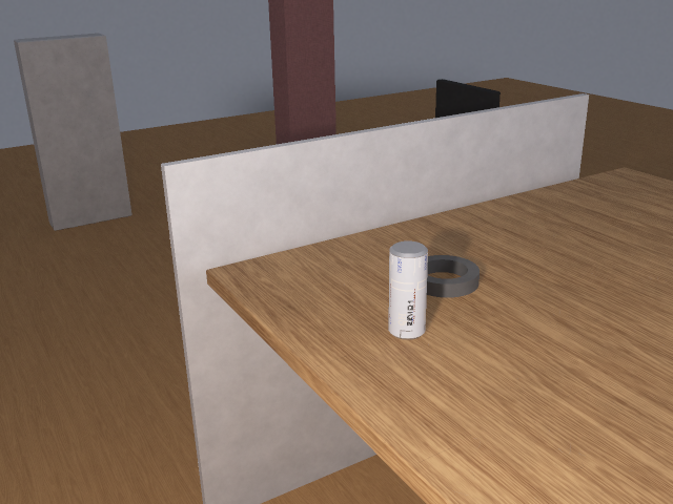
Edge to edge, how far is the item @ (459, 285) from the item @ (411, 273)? 96 millimetres.
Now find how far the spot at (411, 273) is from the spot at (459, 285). 183 millimetres.
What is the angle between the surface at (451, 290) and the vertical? 0°.
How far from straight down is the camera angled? 67°.
